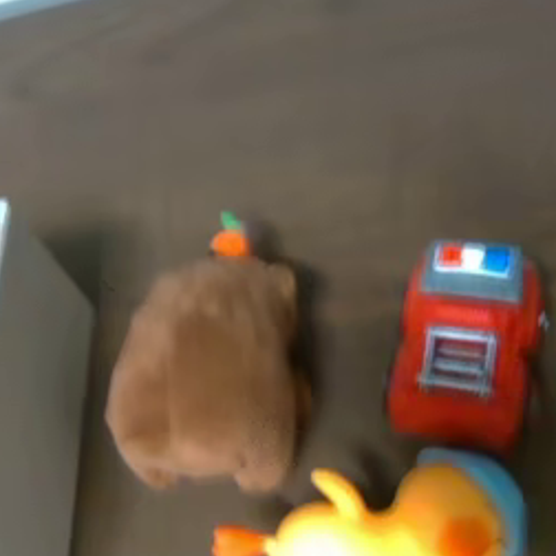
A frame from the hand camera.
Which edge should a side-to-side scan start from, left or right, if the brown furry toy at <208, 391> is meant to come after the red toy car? Right
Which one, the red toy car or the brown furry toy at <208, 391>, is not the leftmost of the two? The red toy car
